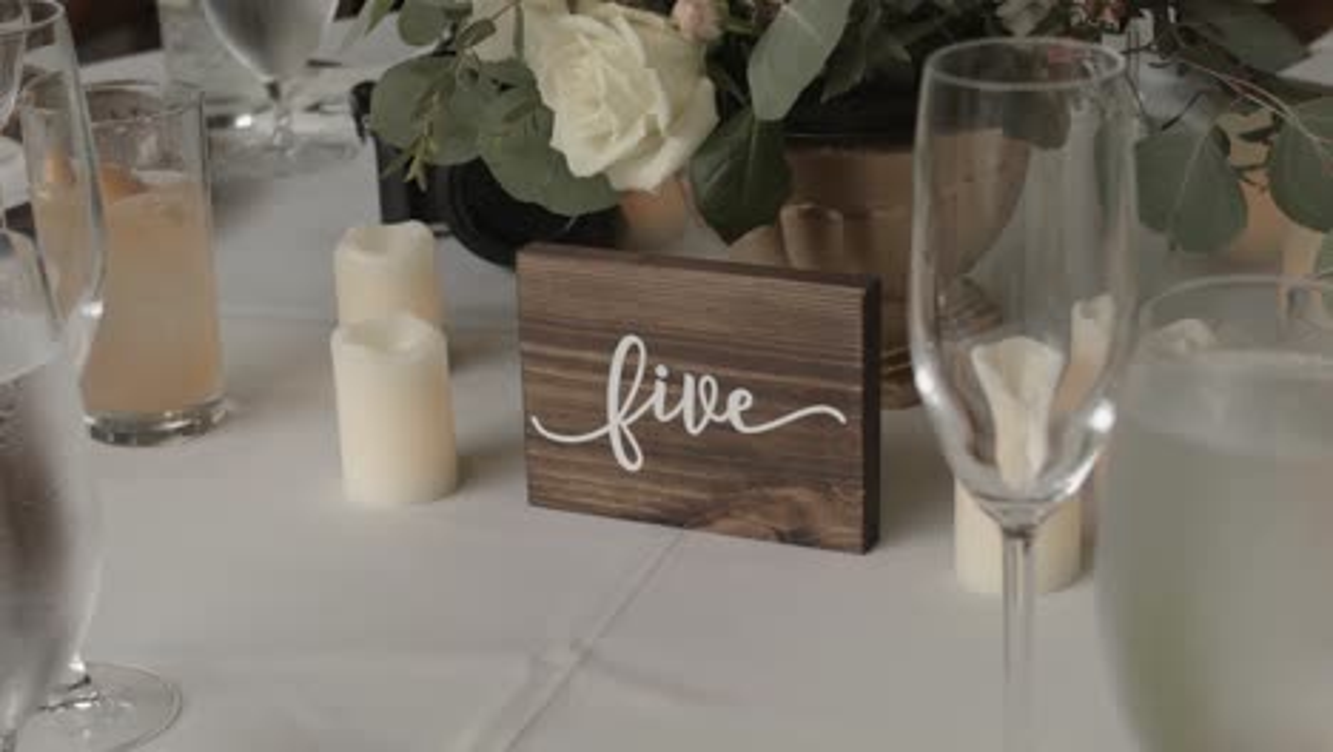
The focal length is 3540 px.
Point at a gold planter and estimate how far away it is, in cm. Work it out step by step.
Pixel: (878, 229)
Edge pixels: (730, 252), (1012, 212)
Span in pixels = √((1012 − 730)² + (252 − 212)²) = 285 px
Actual span ≈ 11.8 cm
Depth = focal length × actual span / span in pixels = 3540 × 11.8 / 285 = 146.6 cm
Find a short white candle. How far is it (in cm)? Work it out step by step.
Pixel: (1029, 448)
Edge pixels: (998, 591), (1078, 303)
Span in pixels = √((1078 − 998)² + (591 − 303)²) = 299 px
Actual span ≈ 9.8 cm
Depth = focal length × actual span / span in pixels = 3540 × 9.8 / 299 = 116.0 cm
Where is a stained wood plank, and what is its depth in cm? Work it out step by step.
Pixel: (724, 348)
Edge pixels: (522, 337), (878, 451)
Span in pixels = √((878 − 522)² + (451 − 337)²) = 374 px
Actual span ≈ 14.7 cm
Depth = focal length × actual span / span in pixels = 3540 × 14.7 / 374 = 139.1 cm
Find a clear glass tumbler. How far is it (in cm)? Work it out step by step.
Pixel: (146, 263)
Edge pixels: (129, 84), (163, 440)
Span in pixels = √((163 − 129)² + (440 − 84)²) = 358 px
Actual span ≈ 15.3 cm
Depth = focal length × actual span / span in pixels = 3540 × 15.3 / 358 = 151.3 cm
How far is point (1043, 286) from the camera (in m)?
1.15
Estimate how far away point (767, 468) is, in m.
1.39
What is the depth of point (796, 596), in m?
1.36
